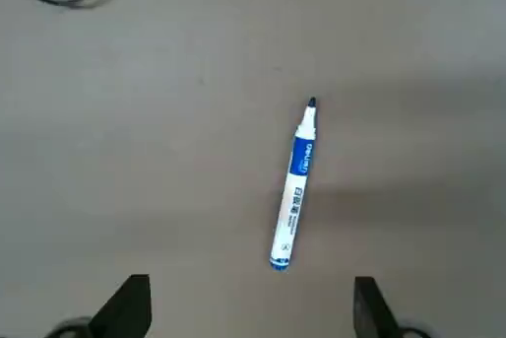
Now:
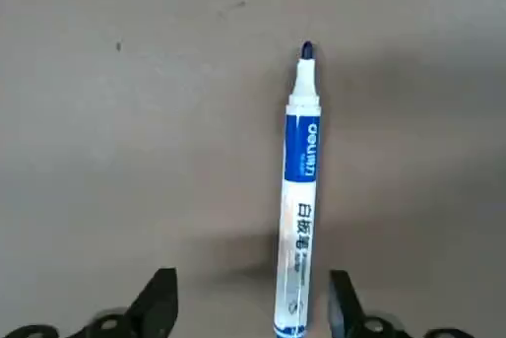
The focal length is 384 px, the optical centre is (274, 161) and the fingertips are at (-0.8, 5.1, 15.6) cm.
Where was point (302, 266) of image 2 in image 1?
[292, 223]
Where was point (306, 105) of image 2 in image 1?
[307, 133]
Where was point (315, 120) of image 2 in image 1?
[311, 142]
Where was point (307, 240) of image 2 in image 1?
[297, 209]
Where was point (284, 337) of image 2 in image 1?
[275, 263]
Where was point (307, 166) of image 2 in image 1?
[303, 166]
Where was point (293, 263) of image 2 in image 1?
[287, 221]
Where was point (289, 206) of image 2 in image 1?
[290, 188]
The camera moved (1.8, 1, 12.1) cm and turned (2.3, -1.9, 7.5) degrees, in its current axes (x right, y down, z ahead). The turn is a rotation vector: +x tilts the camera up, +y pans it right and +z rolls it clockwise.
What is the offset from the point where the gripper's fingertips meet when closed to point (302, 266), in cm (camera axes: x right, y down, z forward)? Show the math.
In image 1: (292, 223)
Lens distortion: small
Without the rotation = (292, 223) rotated by (-2.3, 1.9, -7.5) degrees = (314, 235)
Shift in y = 235 - 266 = -31 px
Pixels from centre = 235 - 161 = 74 px
Depth = (focal length × move down - pixels from centre × move ahead) / shift = (384 × 1 - 74 × 12.1) / (-31) = (384 - 895.4) / (-31) = -511.4 / (-31) = 16.5 cm
Right of the camera = (x - centre x) × depth / focal length = (302 - 274) × 16.5 / 384 = 1.2 cm
Down from the camera = (y - centre y) × depth / focal length = (266 - 161) × 16.5 / 384 = 4.5 cm
Offset = (right, down, depth) - fingertips = (1.2, 4.5, 16.5) - (-0.8, 5.1, 15.6) = (2.0, -0.6, 0.9) cm
If I closed now, would that point be between the fingertips? maybe
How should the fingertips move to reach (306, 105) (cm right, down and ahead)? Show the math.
In image 1: (307, 133)
Lens distortion: small
Without the rotation = (307, 133) rotated by (-2.3, 1.9, -7.5) degrees = (317, 143)
Shift in y = 143 - 105 = 38 px
Pixels from centre = 143 - 161 = -18 px
Depth = (focal length × move down - pixels from centre × move ahead) / shift = (384 × 1 - (-18) × 12.1) / 38 = (384 - (-217.8)) / 38 = 601.8 / 38 = 15.8 cm
Right of the camera = (x - centre x) × depth / focal length = (306 - 274) × 15.8 / 384 = 1.3 cm
Down from the camera = (y - centre y) × depth / focal length = (105 - 161) × 15.8 / 384 = -2.3 cm
Offset = (right, down, depth) - fingertips = (1.3, -2.3, 15.8) - (-0.8, 5.1, 15.6) = (2.1, -7.4, 0.2) cm
If I closed now, would that point be between the fingertips? no
